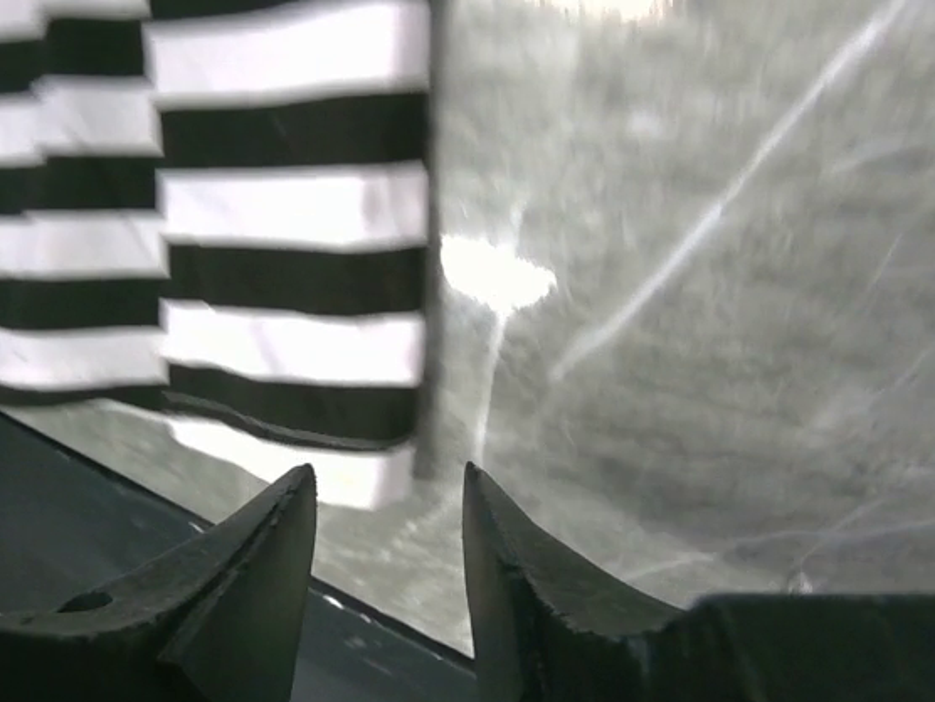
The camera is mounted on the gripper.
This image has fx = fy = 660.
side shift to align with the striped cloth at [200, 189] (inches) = left 2.2
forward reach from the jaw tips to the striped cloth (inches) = 3.5
